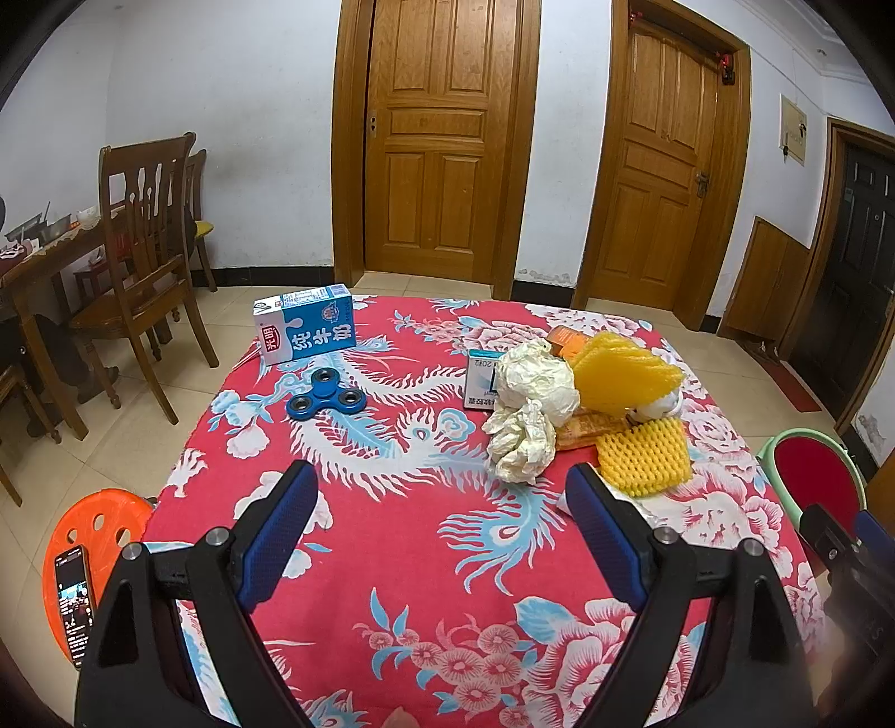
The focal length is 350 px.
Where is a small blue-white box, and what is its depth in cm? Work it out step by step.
Position in the image: (481, 387)
Opposite edges: (475, 410), (486, 350)
Span in pixels = √((486 − 475)² + (410 − 350)²) = 61 px
Physical span ≈ 5.4 cm
Depth = focal length × physical span ÷ span in pixels = 350 × 5.4 ÷ 61 = 31.0 cm
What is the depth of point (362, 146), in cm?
159.2
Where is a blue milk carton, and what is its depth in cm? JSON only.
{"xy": [305, 331], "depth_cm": 34.3}
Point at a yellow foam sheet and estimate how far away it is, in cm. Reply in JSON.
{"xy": [621, 376], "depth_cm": 22.3}
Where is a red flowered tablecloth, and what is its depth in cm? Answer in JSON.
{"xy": [425, 549], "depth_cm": 19.7}
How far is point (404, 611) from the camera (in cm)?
16.2
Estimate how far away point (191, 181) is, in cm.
136.8
